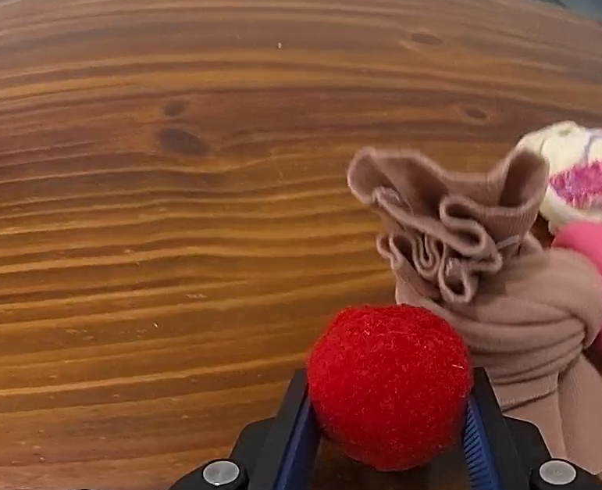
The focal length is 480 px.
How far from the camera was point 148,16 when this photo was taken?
0.326 meters

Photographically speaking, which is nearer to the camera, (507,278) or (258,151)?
(507,278)

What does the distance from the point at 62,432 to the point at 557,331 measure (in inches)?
5.77

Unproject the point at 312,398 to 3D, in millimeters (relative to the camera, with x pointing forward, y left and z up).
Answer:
(107, -2, -35)

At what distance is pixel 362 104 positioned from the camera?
26.2 cm

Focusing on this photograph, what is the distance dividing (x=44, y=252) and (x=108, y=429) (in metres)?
0.078

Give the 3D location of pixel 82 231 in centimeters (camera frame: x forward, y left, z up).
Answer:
(17.9, 8.8, 0.6)

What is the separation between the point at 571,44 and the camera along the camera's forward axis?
1.364 feet

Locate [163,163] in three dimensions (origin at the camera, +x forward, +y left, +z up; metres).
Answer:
(0.211, 0.063, 0.036)

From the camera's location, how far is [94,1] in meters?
0.348

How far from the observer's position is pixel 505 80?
31.6 cm

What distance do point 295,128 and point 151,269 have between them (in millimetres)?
108

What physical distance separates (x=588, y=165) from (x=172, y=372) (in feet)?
0.590

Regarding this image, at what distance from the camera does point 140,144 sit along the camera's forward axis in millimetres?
218

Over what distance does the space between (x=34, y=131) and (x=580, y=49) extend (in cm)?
49.3

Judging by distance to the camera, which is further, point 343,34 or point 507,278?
point 343,34

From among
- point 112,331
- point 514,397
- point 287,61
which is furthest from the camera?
point 287,61

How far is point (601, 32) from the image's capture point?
49.0cm

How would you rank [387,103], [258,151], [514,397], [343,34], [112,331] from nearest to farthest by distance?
[514,397]
[112,331]
[258,151]
[387,103]
[343,34]

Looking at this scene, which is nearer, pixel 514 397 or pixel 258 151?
pixel 514 397

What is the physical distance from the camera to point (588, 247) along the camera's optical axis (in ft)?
0.456

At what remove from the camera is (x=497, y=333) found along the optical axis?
11.7 centimetres

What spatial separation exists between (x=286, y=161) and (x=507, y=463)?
16.9 centimetres
